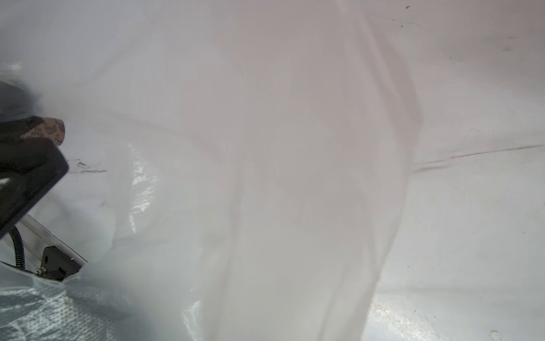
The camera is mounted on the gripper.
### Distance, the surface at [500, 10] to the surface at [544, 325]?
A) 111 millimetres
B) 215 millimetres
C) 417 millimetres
B

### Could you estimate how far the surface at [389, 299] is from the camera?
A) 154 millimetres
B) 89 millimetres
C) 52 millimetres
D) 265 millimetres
D

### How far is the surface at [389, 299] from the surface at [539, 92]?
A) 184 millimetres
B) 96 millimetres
A

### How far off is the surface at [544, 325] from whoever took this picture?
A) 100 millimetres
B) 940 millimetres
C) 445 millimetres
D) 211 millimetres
D

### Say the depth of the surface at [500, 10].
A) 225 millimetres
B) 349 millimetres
A

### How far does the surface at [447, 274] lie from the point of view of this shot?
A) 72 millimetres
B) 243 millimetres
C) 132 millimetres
B

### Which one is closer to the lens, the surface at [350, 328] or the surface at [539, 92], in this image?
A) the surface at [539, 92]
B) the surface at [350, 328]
A

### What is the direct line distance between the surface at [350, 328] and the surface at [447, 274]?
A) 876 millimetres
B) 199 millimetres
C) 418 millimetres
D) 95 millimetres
D

